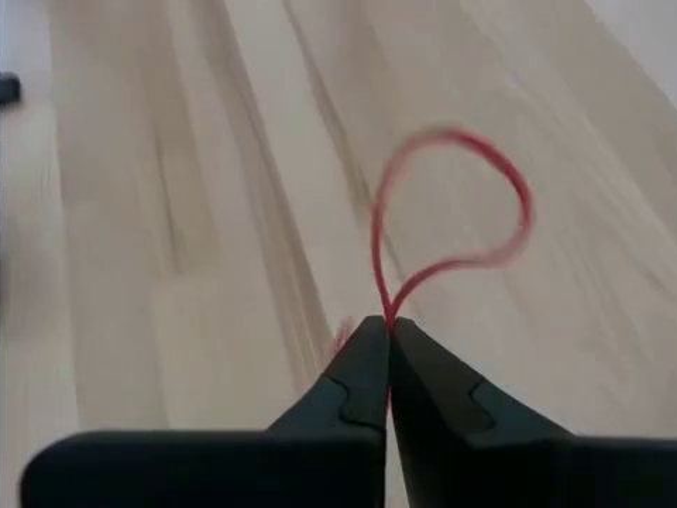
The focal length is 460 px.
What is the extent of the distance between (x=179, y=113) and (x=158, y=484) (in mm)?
317

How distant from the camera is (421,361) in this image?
0.081 m

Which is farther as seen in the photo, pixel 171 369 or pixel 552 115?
pixel 552 115

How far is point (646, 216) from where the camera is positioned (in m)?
0.239

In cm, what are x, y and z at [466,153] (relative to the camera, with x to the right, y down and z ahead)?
(7.6, -6.0, 27.1)

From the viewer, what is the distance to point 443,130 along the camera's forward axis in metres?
0.279

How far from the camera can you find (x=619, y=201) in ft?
0.803

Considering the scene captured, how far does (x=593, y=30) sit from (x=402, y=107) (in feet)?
0.450

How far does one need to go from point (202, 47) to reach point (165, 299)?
0.639 ft

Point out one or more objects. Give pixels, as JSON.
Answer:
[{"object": "red rubber band", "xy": [452, 212]}]

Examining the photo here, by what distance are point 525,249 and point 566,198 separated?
0.130 ft

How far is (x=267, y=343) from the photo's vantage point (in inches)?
9.52

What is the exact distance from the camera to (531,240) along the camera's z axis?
0.798 feet

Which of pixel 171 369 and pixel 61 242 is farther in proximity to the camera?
pixel 61 242

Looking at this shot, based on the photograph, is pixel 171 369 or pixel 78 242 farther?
pixel 78 242

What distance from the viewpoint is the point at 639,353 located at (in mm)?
213

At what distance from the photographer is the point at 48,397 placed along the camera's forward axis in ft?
0.811

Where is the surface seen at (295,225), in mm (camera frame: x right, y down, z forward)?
(-25, -17, 268)
